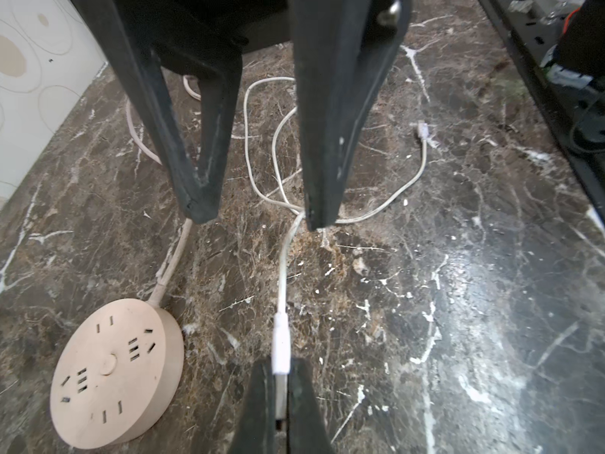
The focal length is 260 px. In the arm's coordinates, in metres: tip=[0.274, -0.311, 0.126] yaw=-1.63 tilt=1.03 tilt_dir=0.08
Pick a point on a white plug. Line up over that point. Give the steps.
White plug: pixel (281, 342)
Spot straight below the gripper: (314, 380)
Gap right in the image ≈ 0.004 m
Gap up in the image ≈ 0.008 m
Image right, in the arm's axes = (cos(yaw), sin(yaw)) = (cos(-1.63), sin(-1.63)) = (-0.059, -0.998)
Image up, in the arm's axes = (-sin(yaw), cos(yaw)) = (0.998, -0.059)
Move = gap right * image right + gap up * image up = 0.004 * (-0.059, -0.998) + 0.008 * (0.998, -0.059) = (0.008, -0.004) m
New position = tip + move = (0.274, -0.311) + (0.008, -0.004) = (0.282, -0.315) m
Distance to move = sqrt(0.008^2 + (-0.004)^2) = 0.009 m
Already lined up (within 0.02 m)? 0.009 < 0.02, so yes
